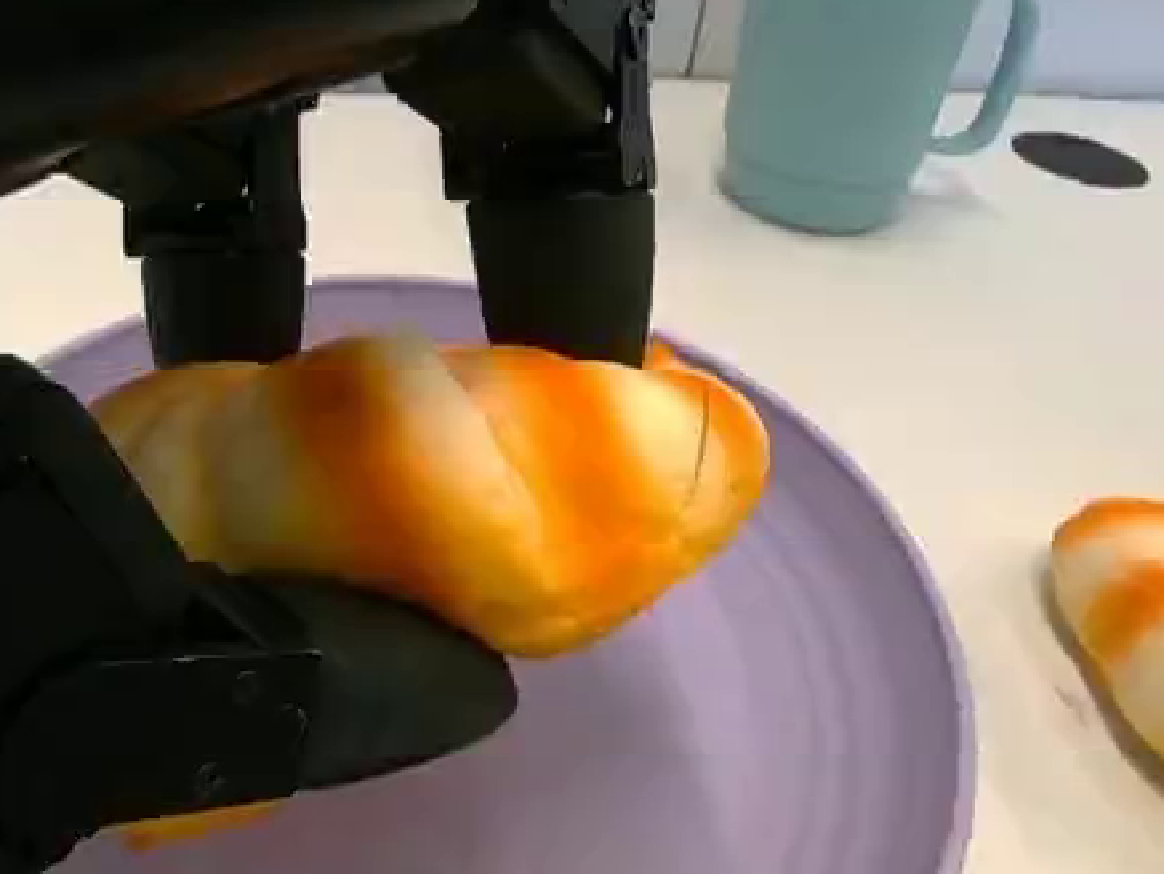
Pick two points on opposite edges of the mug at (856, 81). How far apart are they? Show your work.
Actual span ≈ 9.8 cm
Edge pixels: (740, 61), (1007, 107)
Span in pixels = √((1007 - 740)² + (107 - 61)²) = 271 px
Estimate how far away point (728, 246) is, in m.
0.36
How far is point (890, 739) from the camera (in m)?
0.18
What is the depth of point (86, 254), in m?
0.31
